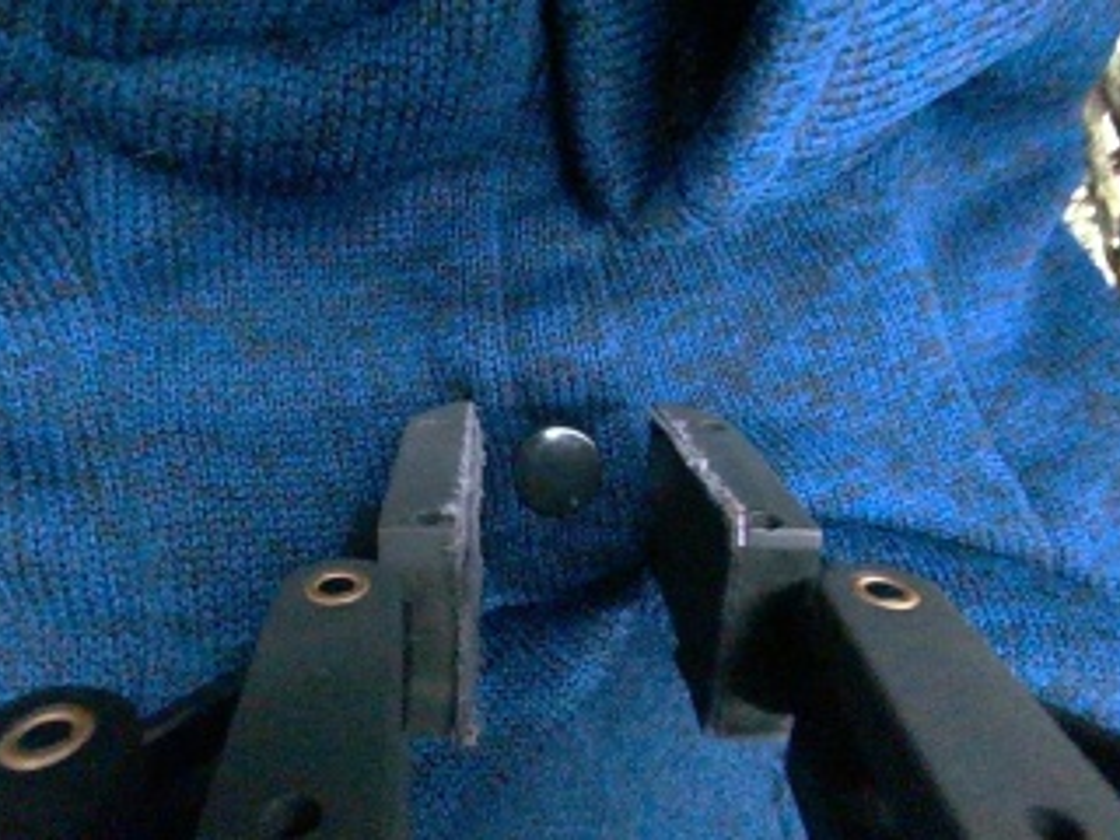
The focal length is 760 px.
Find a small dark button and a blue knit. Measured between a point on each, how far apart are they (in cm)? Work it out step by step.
Small dark button: at (558, 470), depth: about 10.3 cm
Blue knit: at (190, 264), depth: about 10.9 cm
Gap in the image plane: about 6.0 cm
Depth gap = 10.9 - 10.3 = 0.6 cm
Straight-line distance = sqrt(gap in the image plane^2 + depth gap^2) = sqrt(6.0^2 + 0.6^2) = 6.0 cm
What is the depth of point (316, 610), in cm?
6.6
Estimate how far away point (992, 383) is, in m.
0.131
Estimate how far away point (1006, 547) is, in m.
0.121
